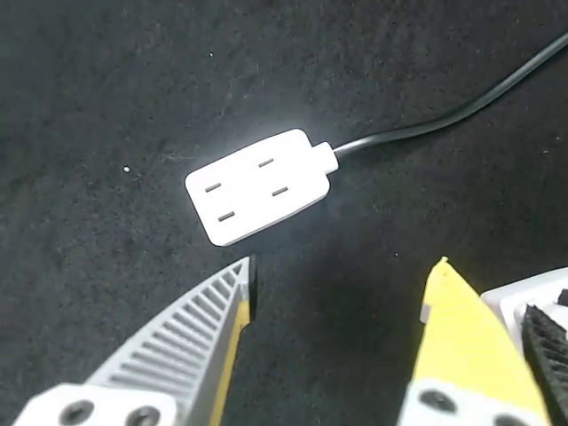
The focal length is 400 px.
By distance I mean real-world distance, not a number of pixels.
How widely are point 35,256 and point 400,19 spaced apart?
18.1cm

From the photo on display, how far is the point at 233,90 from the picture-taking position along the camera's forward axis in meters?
0.17

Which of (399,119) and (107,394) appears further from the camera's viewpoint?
(399,119)

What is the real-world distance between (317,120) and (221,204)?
0.181 ft

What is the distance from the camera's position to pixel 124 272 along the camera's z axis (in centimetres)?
16.5

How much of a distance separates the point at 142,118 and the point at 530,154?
16.1cm

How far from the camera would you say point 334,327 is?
0.16 metres

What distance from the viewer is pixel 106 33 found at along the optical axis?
0.563 feet

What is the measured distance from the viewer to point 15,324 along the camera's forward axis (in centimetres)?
16.4

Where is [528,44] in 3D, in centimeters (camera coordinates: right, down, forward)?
(10.7, -6.8, 16.9)

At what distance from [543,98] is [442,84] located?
42 mm

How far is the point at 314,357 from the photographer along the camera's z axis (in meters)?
0.16

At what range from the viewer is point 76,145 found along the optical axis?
16.9 centimetres

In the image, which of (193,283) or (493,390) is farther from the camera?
(193,283)

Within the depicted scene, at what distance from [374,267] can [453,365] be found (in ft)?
0.28

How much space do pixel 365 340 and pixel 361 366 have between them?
0.034ft

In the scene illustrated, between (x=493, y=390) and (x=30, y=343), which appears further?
(x=30, y=343)

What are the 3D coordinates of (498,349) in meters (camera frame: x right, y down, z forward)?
(0.048, 0.030, 0.087)

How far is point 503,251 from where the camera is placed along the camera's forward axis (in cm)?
16.4

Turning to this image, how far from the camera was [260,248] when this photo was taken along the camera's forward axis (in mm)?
165

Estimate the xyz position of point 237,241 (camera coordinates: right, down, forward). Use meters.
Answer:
(-0.015, 0.014, 0.165)
